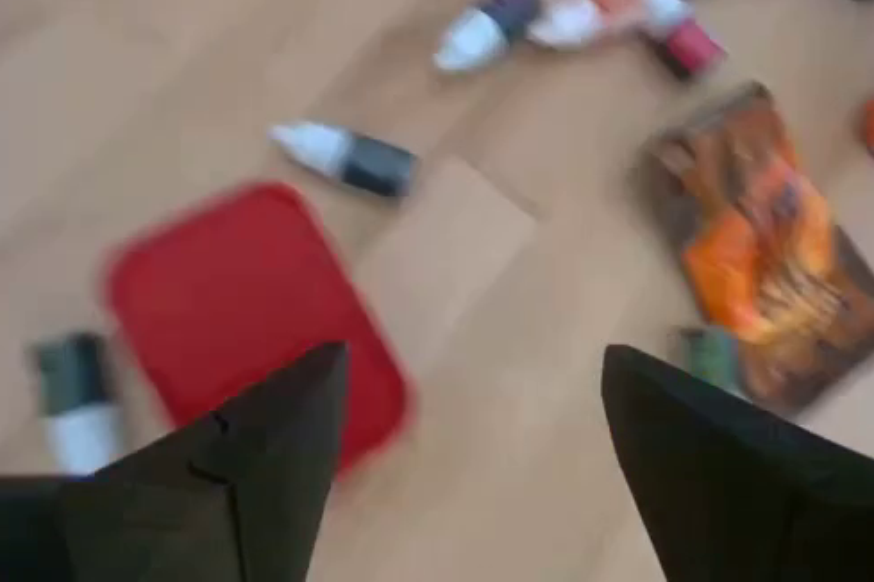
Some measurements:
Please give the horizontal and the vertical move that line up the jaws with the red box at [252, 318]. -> 0.048 meters left and 0.002 meters up
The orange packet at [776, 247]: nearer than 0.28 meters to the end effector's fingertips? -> yep
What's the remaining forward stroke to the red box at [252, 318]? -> 0.014 meters
